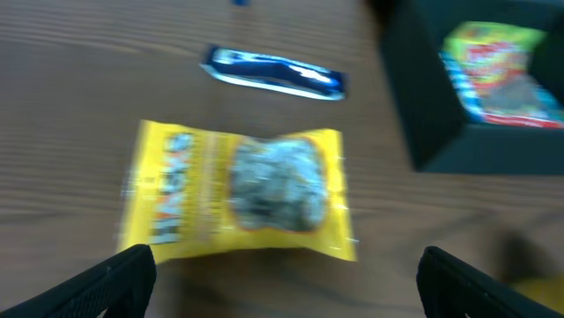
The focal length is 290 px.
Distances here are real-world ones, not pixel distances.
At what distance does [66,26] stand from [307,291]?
36.6 centimetres

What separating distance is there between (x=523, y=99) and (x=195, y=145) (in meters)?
0.34

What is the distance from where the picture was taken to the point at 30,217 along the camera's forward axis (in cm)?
20.9

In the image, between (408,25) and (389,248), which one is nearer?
(389,248)

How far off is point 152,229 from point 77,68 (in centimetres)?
19.7

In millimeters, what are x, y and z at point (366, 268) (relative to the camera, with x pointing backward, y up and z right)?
(-224, -86, 64)

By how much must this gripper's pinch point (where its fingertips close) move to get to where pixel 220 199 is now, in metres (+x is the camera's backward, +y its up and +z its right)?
(-0.106, 0.006, -0.044)

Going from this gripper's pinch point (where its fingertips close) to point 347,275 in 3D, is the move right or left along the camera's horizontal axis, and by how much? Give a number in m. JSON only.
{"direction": "right", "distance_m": 0.050}

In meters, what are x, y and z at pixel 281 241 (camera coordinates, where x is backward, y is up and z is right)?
(-0.204, -0.058, -0.002)

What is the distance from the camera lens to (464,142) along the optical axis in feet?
0.74

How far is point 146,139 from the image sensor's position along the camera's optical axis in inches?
9.07

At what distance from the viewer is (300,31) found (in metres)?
0.36

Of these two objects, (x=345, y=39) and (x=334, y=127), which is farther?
(x=345, y=39)

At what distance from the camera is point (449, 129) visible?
0.23 metres

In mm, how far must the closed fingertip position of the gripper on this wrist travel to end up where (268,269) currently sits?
129

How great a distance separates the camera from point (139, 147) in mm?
250

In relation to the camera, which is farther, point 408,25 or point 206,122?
point 408,25

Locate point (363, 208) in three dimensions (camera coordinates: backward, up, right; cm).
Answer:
(-25.0, -4.3, 6.9)

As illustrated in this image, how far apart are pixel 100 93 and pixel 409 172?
0.31 meters

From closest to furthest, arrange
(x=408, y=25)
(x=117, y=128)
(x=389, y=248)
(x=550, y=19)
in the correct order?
(x=389, y=248)
(x=117, y=128)
(x=408, y=25)
(x=550, y=19)

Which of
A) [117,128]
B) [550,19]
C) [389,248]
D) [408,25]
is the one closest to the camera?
[389,248]

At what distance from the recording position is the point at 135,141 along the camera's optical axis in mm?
252

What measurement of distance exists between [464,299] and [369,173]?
20.1cm

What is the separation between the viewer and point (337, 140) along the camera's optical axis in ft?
0.92

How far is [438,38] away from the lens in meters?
0.35

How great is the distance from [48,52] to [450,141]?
0.39 meters

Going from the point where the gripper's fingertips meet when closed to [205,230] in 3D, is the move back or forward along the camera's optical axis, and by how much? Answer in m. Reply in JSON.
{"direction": "forward", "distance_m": 0.097}
